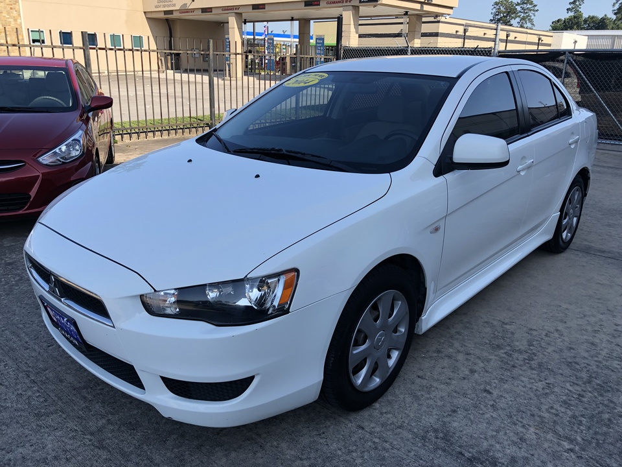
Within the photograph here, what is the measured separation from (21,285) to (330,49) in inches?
441

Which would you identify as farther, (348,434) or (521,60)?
(521,60)

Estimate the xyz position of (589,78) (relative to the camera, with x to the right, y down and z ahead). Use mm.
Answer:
(5664, -3145, 10617)

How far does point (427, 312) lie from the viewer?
2.94 m

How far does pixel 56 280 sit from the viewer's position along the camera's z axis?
2.31 meters

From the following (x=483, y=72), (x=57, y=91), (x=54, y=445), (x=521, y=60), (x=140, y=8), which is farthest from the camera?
(x=140, y=8)

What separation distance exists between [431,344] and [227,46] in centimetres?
3649

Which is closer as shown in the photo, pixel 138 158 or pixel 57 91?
pixel 138 158

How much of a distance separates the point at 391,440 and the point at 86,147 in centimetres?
411

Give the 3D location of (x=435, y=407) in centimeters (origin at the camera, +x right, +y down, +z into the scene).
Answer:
(64, 89, 268)

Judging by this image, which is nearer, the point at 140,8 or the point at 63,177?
the point at 63,177

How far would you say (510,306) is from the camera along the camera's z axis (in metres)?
3.81

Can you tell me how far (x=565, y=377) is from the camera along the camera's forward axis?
296 centimetres

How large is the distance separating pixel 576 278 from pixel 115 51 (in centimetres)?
838

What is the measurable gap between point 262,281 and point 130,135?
344 inches

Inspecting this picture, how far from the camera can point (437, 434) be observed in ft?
8.13

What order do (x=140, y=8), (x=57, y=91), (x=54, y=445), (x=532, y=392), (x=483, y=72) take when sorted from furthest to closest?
(x=140, y=8) → (x=57, y=91) → (x=483, y=72) → (x=532, y=392) → (x=54, y=445)

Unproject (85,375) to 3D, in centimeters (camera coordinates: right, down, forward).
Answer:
(-124, 77, 285)

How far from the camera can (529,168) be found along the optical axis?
3664mm

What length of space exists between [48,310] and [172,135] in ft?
28.2

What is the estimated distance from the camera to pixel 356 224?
2295mm

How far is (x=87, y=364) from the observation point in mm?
2391

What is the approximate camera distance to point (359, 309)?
2.33 meters
